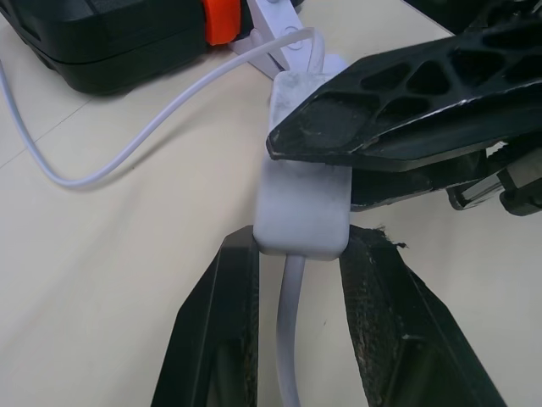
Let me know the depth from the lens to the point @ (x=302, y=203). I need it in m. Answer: 0.08
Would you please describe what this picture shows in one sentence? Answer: Black gripper fingers are around a pale, block-shaped object with a white cord over a light-coloured surface, with another black gripper-like part reaching in from the right and a black case with an orange part behind.
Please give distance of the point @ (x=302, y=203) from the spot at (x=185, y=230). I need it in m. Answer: 0.13
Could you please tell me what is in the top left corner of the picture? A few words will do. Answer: A black case with an orange part
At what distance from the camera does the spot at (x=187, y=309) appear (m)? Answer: 0.07
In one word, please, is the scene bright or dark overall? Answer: Bright
